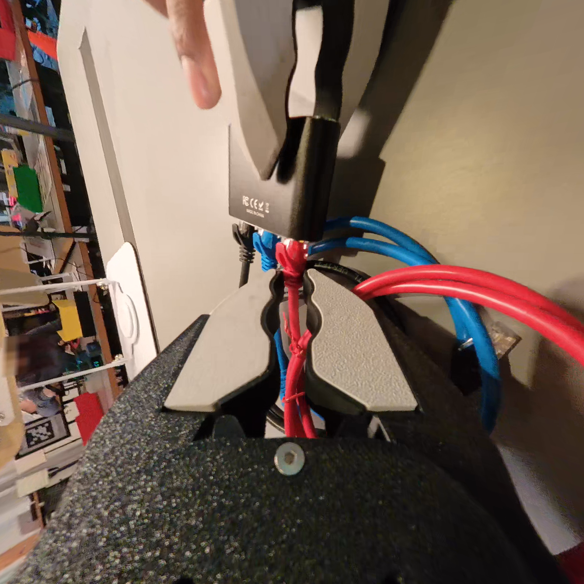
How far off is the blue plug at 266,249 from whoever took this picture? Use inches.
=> Looks like 5.7 inches.
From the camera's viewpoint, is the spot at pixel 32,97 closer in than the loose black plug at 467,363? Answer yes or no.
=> no
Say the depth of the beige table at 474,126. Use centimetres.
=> The depth is 10.4 centimetres.
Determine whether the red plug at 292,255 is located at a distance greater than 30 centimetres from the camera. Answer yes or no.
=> no
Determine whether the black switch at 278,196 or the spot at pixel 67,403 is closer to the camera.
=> the black switch at 278,196
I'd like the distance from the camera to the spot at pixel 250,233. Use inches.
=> Approximately 6.1 inches.
